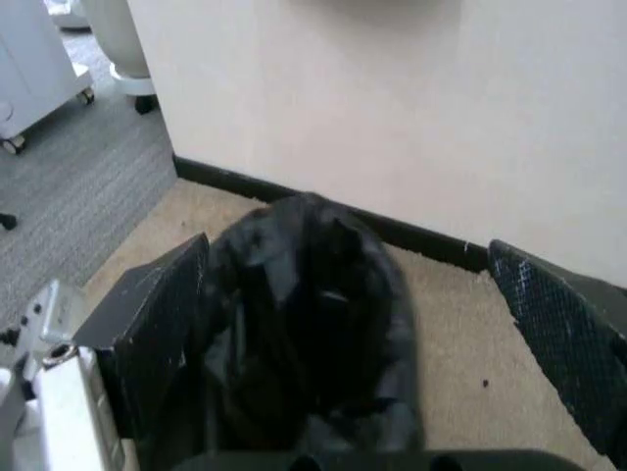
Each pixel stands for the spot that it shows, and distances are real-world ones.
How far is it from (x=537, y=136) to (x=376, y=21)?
0.282m

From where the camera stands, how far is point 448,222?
0.638 metres

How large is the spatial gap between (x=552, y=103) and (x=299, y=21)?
0.409 meters

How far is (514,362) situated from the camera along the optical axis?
1.799 ft

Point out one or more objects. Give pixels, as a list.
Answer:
- bag (309, 325)

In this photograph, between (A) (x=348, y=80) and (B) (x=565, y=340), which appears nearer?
(B) (x=565, y=340)

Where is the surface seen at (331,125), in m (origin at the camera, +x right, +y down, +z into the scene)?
(0.046, -0.169, 0.649)

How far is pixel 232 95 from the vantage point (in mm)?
719

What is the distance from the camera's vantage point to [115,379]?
2.69 inches

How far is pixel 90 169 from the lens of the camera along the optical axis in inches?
39.76

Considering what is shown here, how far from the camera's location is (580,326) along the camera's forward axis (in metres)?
0.079

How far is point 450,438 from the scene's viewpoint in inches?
19.32

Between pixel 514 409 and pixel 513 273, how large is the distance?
519mm

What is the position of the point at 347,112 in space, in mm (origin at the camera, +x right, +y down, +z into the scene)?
(74, -180, 617)

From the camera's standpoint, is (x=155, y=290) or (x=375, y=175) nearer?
(x=155, y=290)

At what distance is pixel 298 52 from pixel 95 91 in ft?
3.830

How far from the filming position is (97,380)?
0.216 ft

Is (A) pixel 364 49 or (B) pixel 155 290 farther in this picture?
(A) pixel 364 49
